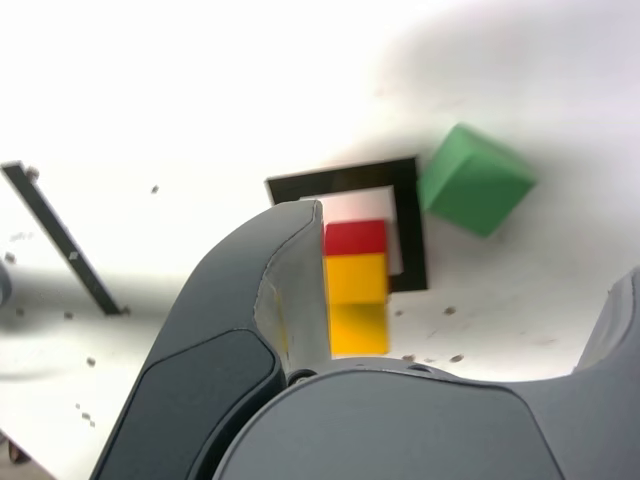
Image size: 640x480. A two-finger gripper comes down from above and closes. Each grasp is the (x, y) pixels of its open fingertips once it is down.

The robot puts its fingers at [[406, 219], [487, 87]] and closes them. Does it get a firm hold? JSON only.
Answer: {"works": true}

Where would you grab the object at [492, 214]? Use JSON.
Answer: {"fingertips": [[415, 214], [536, 120]]}

